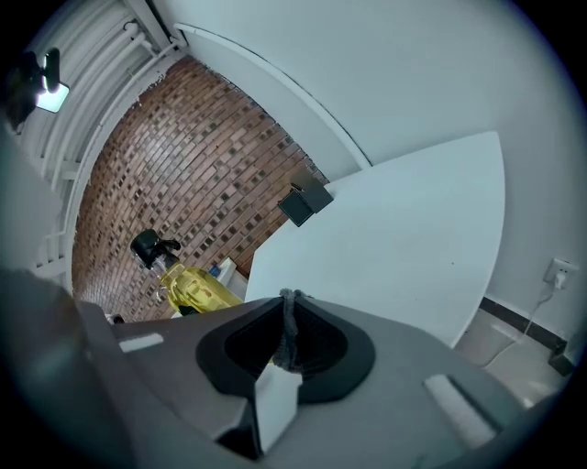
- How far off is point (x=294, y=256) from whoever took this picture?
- 34.3 centimetres
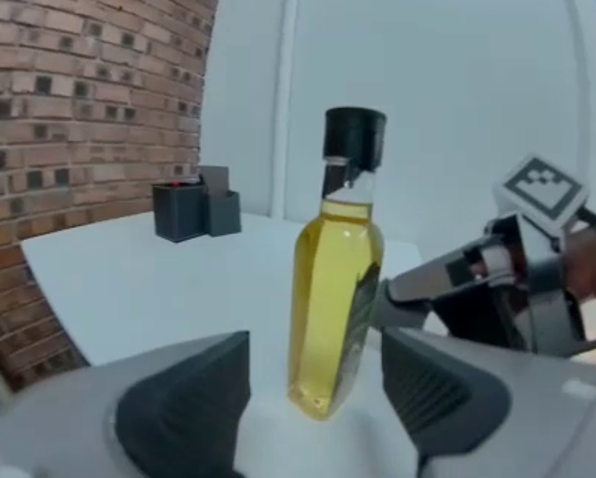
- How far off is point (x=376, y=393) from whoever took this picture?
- 17.2 centimetres
